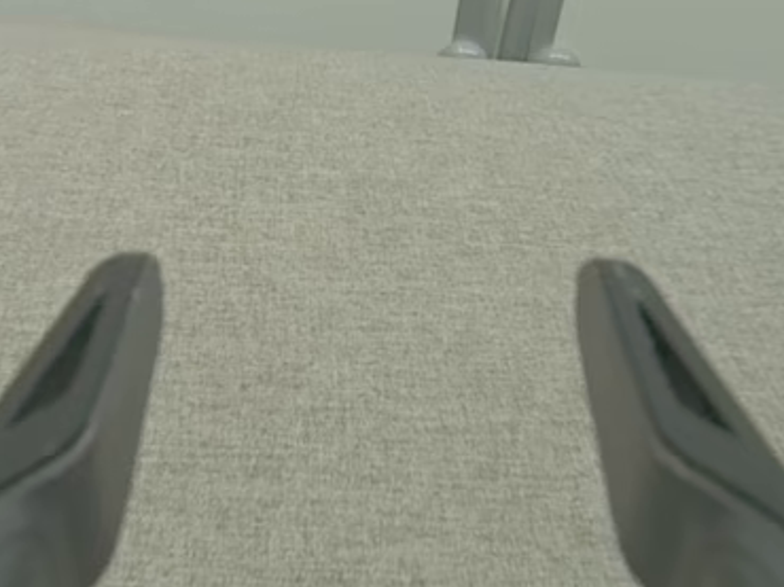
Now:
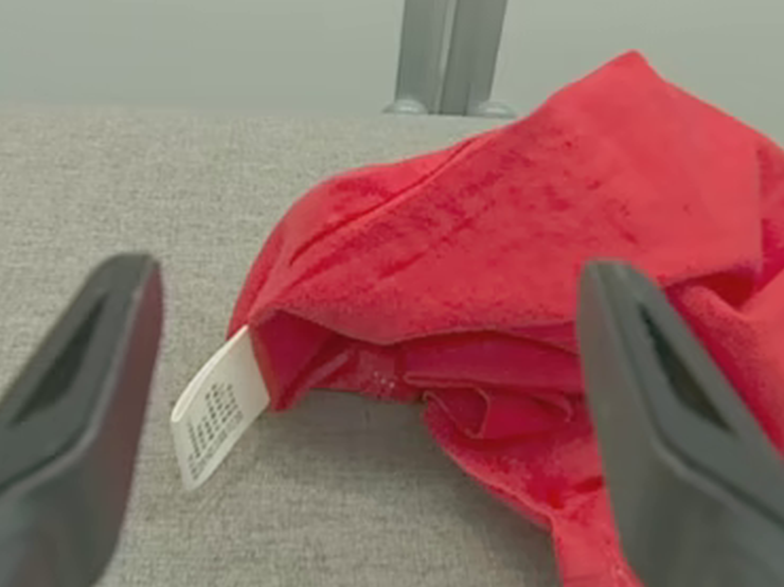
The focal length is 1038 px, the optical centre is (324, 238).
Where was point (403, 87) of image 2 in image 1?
[462, 28]
